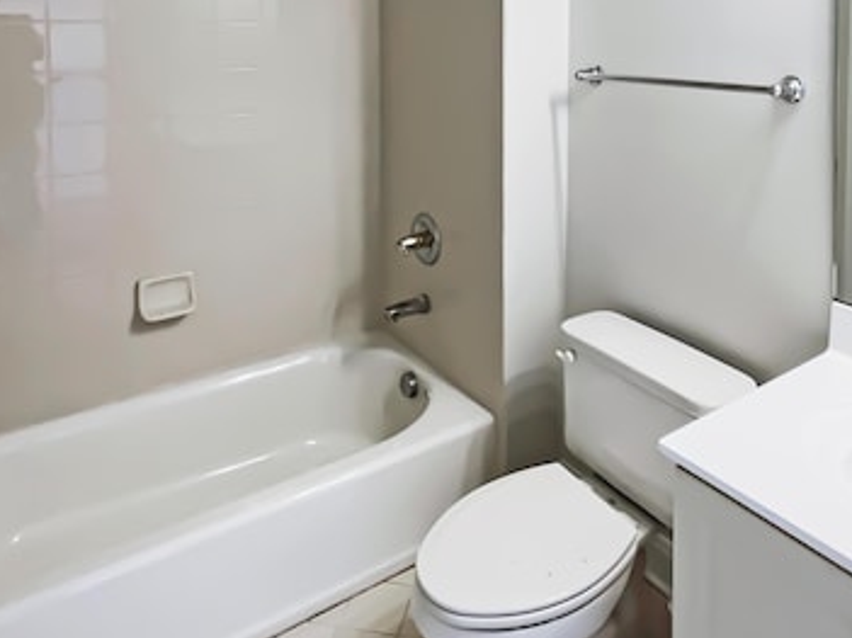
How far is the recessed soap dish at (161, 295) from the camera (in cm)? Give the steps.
Edge pixels: (134, 298), (195, 298)
Real span: about 18.3 cm
Span in the image = 195 - 134 = 61 px
Focal length: about 800 px
Distance = focal length * real span / span in the image = 800 * 18.3 / 61 = 240.0 cm
